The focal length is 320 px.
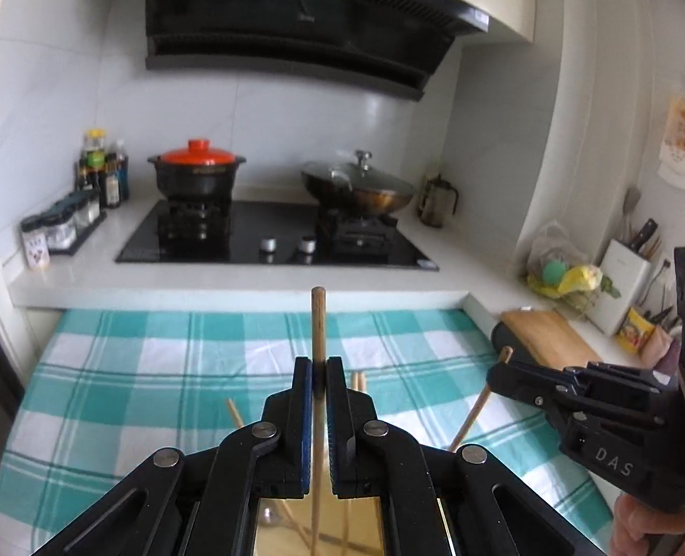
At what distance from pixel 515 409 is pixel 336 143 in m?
0.945

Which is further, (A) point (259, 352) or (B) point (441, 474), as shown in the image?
(A) point (259, 352)

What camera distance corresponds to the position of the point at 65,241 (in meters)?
0.502

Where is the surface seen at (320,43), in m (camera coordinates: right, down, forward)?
(-0.047, -0.667, 0.722)

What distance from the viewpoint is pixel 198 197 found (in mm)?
678

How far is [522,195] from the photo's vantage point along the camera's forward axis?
0.793 m

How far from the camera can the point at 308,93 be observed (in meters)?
0.912

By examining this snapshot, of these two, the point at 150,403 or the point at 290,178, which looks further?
the point at 290,178

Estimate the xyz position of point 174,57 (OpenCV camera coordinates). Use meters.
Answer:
(-0.459, -0.636, 0.645)

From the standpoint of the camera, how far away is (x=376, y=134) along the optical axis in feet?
3.438

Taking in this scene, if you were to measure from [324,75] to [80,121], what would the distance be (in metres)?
0.759

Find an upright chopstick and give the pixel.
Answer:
[318, 325]

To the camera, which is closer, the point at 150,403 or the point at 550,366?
the point at 150,403

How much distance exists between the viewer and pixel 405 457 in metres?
0.067

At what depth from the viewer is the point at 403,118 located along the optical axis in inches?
41.09

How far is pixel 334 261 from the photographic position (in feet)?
2.329

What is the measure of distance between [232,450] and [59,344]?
0.551m

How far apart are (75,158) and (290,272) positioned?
29.12 inches
